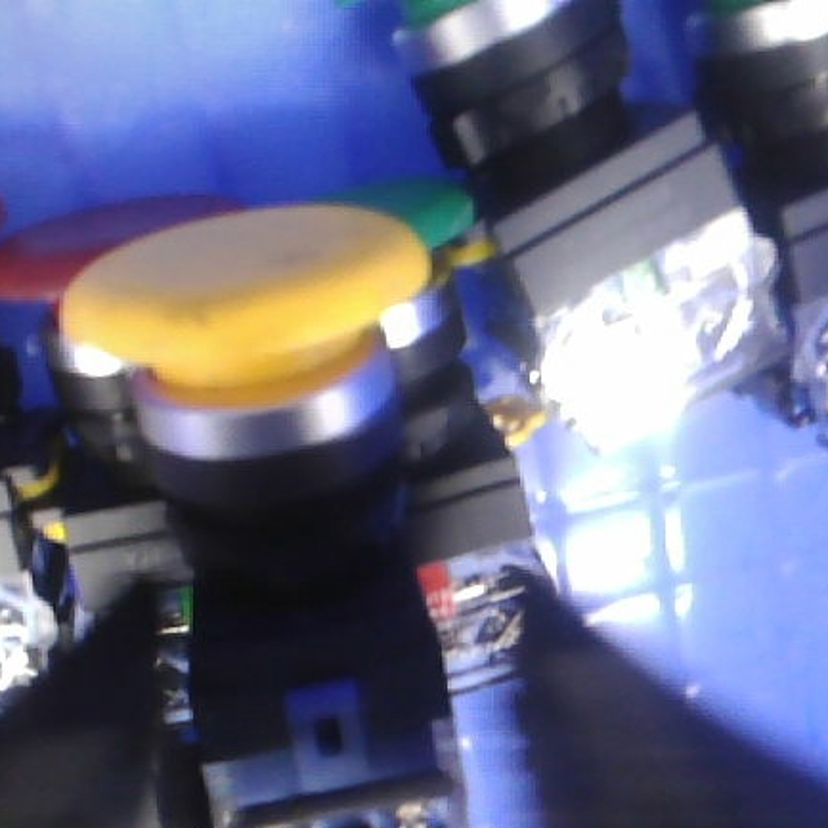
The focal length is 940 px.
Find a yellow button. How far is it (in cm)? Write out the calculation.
Location: (249, 301)
Edges: (72, 339), (429, 268)
Size in the image = sqrt((429 - 72)**2 + (339 - 268)**2) = 364 px
True size ~ 3.6 cm
Depth = focal length * true size / size in the image = 940 * 3.6 / 364 = 9.3 cm
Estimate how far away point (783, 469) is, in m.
0.19
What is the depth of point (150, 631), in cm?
10.3
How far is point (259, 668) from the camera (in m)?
0.10
